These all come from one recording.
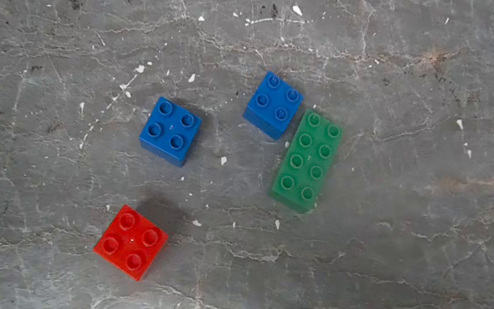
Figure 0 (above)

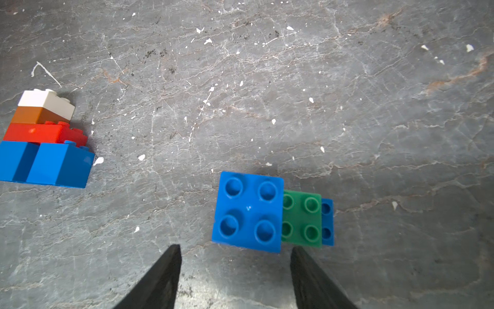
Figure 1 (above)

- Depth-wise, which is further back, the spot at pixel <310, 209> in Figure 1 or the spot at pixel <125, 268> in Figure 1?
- the spot at pixel <125, 268> in Figure 1
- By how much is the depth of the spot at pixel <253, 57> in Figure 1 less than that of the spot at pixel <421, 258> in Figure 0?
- 3.1 in
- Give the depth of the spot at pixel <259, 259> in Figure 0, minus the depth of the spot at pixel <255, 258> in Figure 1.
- 4.8 in
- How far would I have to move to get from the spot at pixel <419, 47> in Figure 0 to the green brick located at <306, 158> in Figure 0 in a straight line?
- about 5.9 in
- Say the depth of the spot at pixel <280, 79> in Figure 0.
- about 12.7 in
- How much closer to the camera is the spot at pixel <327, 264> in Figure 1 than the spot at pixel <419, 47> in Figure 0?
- 7.7 in
